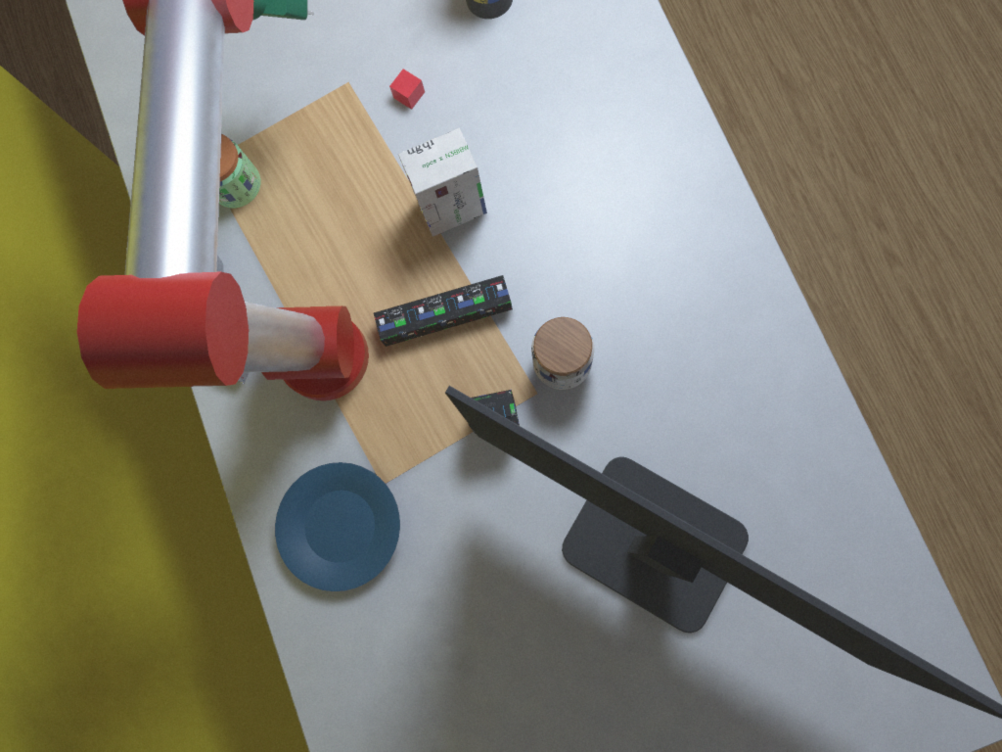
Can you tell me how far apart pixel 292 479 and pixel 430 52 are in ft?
2.295

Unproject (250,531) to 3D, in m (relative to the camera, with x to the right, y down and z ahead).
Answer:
(-0.360, 0.223, 1.224)

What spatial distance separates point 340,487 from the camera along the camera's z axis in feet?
3.998

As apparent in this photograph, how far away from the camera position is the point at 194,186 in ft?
2.541

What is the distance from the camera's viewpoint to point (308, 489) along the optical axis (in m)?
1.215

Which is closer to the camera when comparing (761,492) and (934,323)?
(761,492)

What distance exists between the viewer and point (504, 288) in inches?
48.14

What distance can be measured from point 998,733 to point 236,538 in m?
1.490

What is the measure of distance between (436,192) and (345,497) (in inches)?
17.68

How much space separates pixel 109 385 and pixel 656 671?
0.795 meters

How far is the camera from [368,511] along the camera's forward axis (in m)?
1.211

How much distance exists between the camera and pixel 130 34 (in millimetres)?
1389

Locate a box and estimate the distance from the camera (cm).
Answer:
(442, 310), 122.2 cm

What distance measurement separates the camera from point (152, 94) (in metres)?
0.808

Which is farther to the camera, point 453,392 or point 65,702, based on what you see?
point 65,702

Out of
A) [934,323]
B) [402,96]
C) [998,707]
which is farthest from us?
[934,323]

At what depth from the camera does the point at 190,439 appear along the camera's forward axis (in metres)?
1.882

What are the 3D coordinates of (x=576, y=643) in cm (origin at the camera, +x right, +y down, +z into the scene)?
(10.4, 36.7, 116.6)

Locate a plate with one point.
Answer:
(337, 527)
